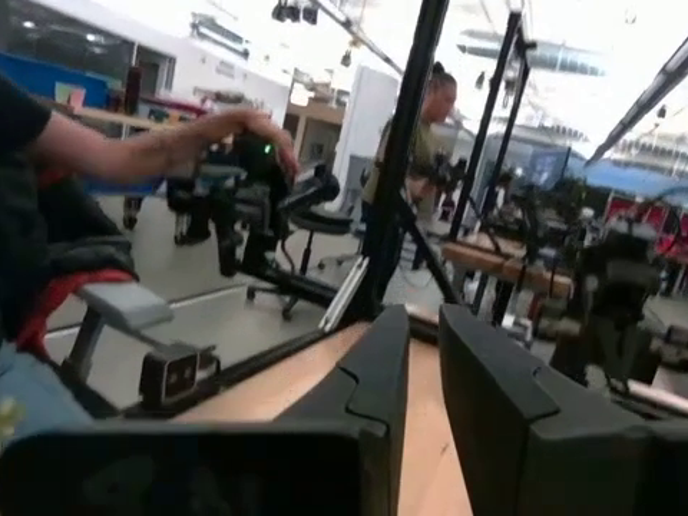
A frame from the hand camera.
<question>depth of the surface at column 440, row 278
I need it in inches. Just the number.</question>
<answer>31.6</answer>
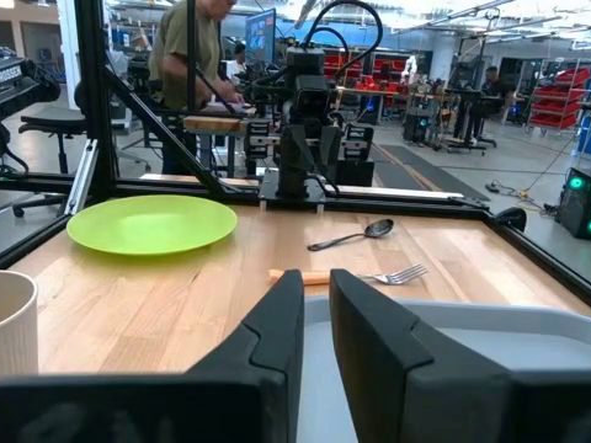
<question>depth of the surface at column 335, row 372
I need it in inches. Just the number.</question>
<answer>13.7</answer>
